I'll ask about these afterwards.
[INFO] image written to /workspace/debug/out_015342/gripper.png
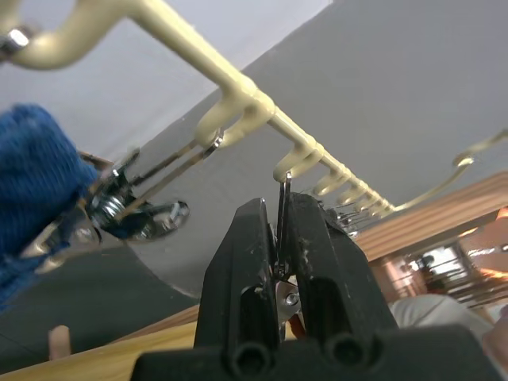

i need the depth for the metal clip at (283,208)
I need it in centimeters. 9.0
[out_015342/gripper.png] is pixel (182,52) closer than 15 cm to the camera Yes
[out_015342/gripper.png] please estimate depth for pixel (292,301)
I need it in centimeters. 9.4
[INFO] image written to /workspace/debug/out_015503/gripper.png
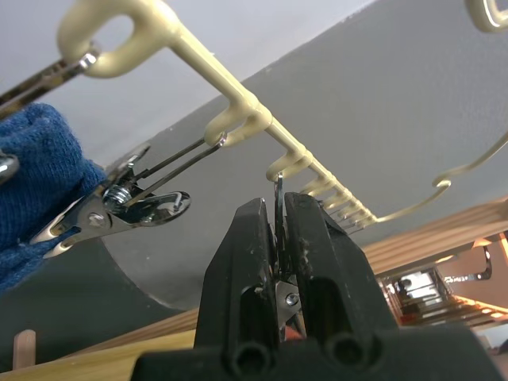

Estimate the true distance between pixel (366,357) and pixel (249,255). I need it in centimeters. 3.2
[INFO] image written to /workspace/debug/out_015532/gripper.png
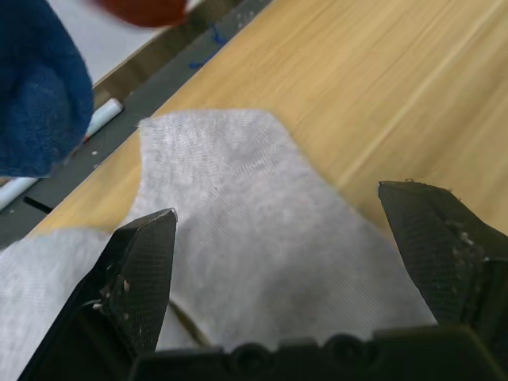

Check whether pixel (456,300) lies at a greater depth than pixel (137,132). No
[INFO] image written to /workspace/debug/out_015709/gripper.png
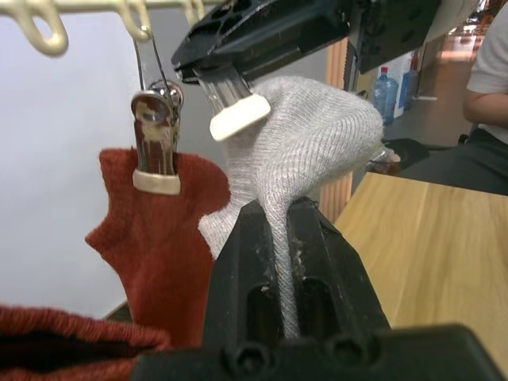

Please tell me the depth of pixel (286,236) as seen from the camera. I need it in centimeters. 7.7
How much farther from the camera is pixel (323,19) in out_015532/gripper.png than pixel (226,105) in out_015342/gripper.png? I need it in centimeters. 9.4
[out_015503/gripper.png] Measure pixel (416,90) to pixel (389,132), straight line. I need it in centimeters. 8.0
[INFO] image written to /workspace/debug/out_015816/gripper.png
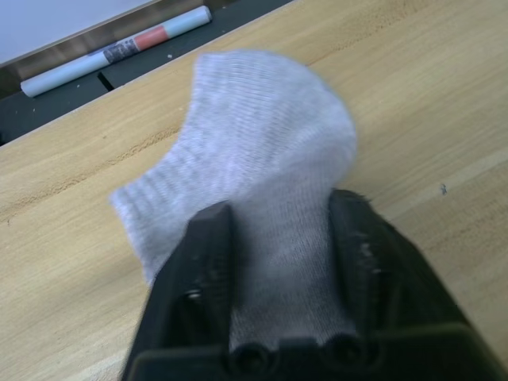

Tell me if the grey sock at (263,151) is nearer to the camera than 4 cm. No
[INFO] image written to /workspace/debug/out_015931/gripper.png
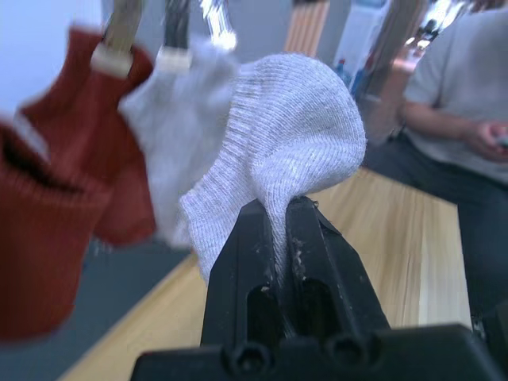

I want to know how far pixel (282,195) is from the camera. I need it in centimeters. 8.5
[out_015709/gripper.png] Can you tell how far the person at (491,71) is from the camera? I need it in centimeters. 81.8
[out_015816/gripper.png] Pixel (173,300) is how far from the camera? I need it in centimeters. 6.5
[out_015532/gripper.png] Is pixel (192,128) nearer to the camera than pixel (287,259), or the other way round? pixel (287,259)
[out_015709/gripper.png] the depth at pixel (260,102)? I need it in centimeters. 11.2
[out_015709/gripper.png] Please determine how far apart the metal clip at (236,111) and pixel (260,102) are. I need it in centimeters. 0.9
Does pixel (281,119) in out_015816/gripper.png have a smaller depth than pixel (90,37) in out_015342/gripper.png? No
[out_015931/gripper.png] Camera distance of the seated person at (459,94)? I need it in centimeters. 84.5
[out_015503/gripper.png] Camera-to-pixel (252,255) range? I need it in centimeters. 7.2
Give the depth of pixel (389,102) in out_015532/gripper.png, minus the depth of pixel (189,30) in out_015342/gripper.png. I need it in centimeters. 8.2
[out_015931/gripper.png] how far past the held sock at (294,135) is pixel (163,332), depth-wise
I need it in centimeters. 13.6
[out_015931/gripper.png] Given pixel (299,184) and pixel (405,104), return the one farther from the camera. pixel (405,104)
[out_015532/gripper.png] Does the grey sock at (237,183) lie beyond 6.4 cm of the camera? Yes
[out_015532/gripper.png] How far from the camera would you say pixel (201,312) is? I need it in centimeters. 11.8
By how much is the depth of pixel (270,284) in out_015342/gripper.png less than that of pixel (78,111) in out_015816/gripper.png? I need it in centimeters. 8.5
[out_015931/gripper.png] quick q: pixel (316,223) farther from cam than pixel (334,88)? No
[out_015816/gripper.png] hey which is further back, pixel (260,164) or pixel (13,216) pixel (13,216)
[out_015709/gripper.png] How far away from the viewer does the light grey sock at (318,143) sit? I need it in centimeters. 9.3
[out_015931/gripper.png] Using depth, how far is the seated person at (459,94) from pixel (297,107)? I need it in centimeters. 95.2
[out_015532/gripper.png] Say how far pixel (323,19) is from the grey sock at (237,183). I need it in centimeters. 11.7
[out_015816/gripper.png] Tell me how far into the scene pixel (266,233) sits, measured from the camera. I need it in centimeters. 9.4
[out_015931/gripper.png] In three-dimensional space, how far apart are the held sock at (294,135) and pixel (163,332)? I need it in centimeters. 20.2
